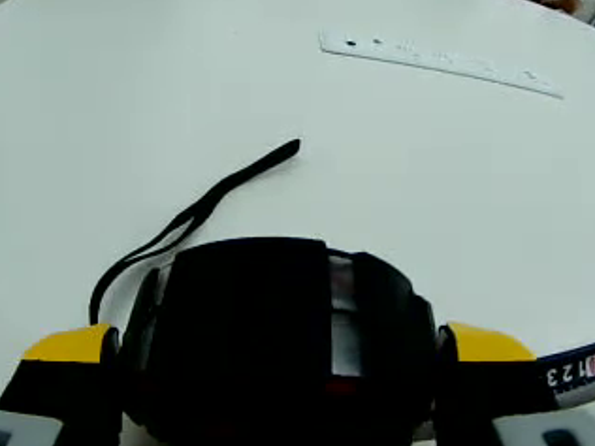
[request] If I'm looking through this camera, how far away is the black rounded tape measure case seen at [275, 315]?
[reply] 8.1 cm.
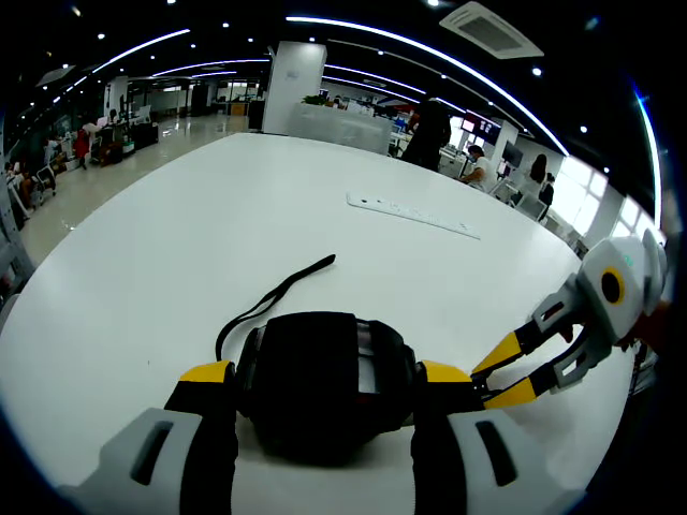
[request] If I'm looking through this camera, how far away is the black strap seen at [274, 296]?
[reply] 19.9 cm.
